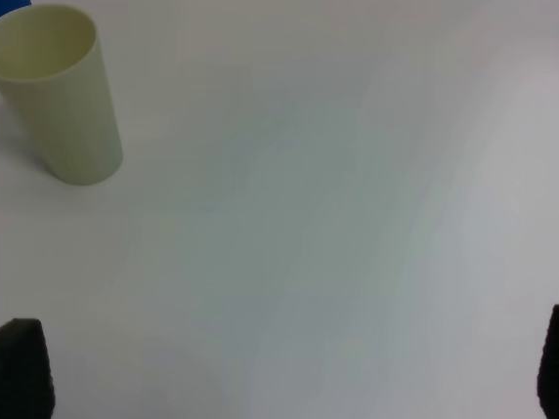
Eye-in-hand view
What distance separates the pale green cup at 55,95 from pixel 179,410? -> The direct distance between the pale green cup at 55,95 and pixel 179,410 works out to 0.204 metres.
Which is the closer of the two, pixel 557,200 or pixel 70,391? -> Of pixel 557,200 and pixel 70,391, nearest the camera position is pixel 70,391.
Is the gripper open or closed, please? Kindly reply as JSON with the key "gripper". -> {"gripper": "open"}
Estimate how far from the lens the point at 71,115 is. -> The point at 71,115 lies at roughly 0.391 metres from the camera.
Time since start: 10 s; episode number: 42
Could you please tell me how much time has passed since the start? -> 10 seconds have passed since the start.
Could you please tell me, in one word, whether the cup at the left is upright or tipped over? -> Upright
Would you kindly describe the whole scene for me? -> The camera looks down on a smooth, pale surface that is mostly bare. A light green cup stands at the upper left, with a small bit of something blue behind it at the corner. Dark gripper tips show at the lower left and right edges.
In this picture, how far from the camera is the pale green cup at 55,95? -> The distance from the camera to the pale green cup at 55,95 is 0.367 metres.
